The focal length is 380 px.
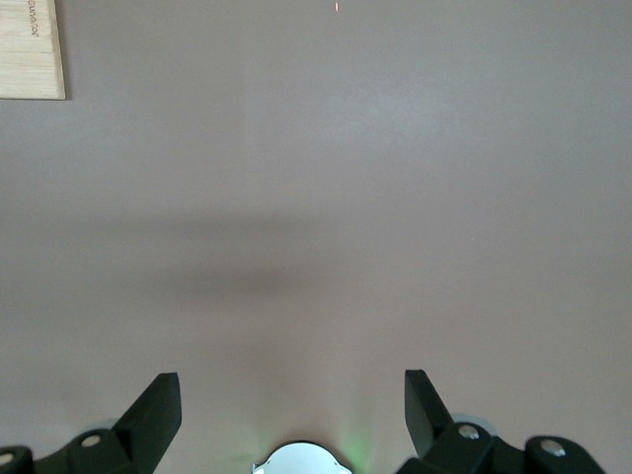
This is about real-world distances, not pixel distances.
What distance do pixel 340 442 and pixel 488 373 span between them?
0.980 feet

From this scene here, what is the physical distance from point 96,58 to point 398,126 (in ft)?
1.533

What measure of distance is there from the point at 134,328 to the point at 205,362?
0.137m

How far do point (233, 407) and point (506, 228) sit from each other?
568 millimetres

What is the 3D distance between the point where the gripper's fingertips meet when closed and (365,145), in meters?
0.480

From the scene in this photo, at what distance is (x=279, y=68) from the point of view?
1.864 ft

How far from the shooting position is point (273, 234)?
2.046 ft

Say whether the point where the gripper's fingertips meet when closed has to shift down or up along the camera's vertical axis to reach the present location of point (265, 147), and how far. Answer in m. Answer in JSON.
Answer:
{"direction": "up", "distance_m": 0.201}

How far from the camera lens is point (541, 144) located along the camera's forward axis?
0.585m

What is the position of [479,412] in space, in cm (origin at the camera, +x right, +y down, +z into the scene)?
(29.3, 31.6, 69.0)

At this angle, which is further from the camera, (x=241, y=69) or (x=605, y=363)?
(x=605, y=363)

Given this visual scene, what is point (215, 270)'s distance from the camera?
2.095 feet

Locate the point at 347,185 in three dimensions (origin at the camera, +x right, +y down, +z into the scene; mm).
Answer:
(45, -84, 604)

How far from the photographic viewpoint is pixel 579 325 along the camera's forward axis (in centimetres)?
65.0

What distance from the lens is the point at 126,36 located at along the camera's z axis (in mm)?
562

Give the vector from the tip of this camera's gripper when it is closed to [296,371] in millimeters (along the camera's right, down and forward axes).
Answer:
(-27, 177, 514)

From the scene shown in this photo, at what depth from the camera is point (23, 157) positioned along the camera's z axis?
1.976 ft

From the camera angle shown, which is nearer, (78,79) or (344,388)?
(78,79)

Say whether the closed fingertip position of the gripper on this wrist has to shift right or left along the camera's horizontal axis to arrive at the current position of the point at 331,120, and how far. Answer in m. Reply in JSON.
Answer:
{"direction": "right", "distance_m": 0.031}

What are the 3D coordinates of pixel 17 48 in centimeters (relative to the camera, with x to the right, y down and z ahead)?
(-44.2, -27.8, 55.7)

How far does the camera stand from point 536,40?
55.3 cm

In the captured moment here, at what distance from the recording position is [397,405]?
69.0cm

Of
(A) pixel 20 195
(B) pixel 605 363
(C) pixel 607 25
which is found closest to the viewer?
(C) pixel 607 25

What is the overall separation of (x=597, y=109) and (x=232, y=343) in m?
0.693

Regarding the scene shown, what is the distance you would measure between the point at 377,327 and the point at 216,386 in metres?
0.309

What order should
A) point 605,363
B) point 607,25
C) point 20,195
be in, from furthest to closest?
point 605,363, point 20,195, point 607,25

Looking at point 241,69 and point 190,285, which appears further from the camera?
point 190,285
